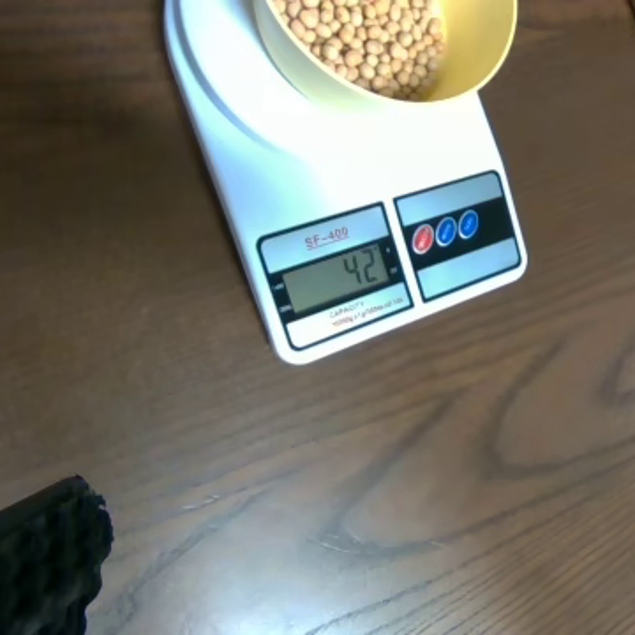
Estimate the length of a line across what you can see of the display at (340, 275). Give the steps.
True span ≈ 5.0 cm
Endpoints: (290, 293), (384, 261)
Span in pixels = √((384 − 290)² + (293 − 261)²) = 99 px
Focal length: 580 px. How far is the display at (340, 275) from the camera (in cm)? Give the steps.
Distance = focal length × true span / span in pixels = 580 × 5.0 / 99 = 29.3 cm
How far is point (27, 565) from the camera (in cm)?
7.8
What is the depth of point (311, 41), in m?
0.246
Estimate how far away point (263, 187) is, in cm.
26.2
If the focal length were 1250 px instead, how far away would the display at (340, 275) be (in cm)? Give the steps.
Distance = focal length × true span / span in pixels = 1250 × 5.0 / 99 = 63.1 cm
